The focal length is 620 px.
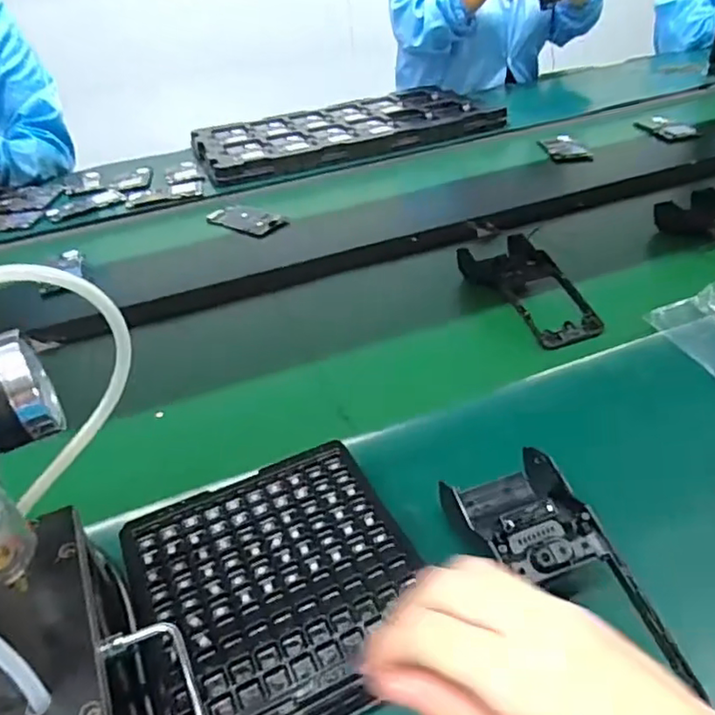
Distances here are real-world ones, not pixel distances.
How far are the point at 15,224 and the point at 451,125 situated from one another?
795 mm

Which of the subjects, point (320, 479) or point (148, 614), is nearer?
point (148, 614)

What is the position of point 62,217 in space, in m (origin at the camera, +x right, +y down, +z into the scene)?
(-0.484, -0.230, 1.011)

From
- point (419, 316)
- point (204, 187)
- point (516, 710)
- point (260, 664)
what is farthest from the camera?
point (204, 187)

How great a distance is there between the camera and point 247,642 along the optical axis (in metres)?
0.340

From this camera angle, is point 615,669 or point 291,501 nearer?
point 615,669

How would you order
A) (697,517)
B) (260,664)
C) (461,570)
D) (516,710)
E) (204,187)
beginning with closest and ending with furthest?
1. (516,710)
2. (461,570)
3. (260,664)
4. (697,517)
5. (204,187)

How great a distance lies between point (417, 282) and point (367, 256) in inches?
3.59

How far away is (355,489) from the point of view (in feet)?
1.387

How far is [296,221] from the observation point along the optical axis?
938mm

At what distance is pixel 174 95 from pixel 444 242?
2.075 m

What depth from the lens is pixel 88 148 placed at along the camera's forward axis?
241.9 centimetres

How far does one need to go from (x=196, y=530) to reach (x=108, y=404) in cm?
14.6

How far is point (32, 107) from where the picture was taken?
121.6cm

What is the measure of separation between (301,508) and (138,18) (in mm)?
2446

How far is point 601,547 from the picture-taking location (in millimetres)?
379

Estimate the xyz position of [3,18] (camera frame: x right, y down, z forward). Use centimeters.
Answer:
(-70.0, -66.9, 121.8)

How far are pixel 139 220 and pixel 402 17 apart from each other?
821 mm

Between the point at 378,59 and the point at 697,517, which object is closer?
the point at 697,517

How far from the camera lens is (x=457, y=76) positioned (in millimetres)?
1508

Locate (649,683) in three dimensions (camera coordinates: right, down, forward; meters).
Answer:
(0.105, 0.118, 0.222)

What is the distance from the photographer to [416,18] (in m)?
1.368

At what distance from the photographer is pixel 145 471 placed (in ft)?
1.621
